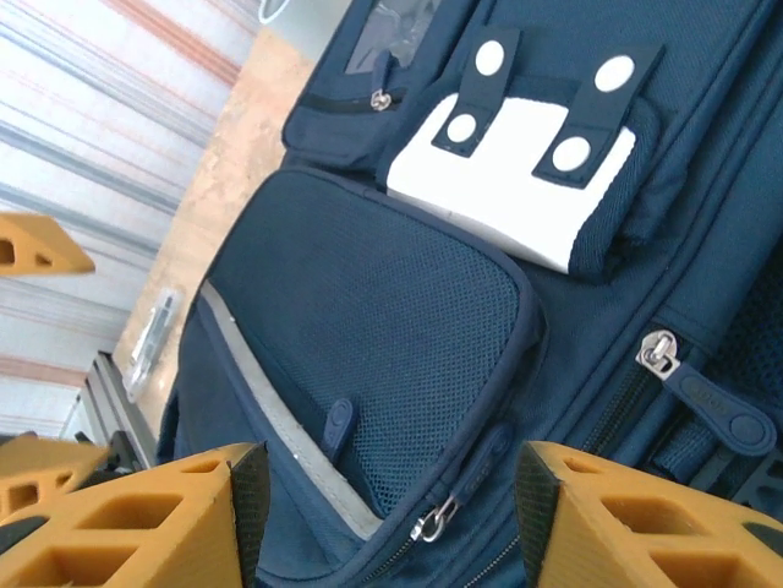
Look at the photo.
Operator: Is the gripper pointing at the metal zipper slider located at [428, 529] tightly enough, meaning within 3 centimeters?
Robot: No.
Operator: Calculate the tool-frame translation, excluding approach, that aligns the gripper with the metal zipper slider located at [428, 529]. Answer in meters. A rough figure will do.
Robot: 0.01 meters right / 0.06 meters down.
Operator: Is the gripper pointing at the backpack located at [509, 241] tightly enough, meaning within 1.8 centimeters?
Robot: No.
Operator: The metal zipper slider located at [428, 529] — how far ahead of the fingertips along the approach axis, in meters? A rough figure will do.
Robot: 0.04 meters.
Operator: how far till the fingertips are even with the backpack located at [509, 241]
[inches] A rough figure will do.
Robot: 4 inches.
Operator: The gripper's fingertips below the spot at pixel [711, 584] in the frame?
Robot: No.
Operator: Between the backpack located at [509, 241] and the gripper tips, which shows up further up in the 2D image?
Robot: The backpack located at [509, 241].
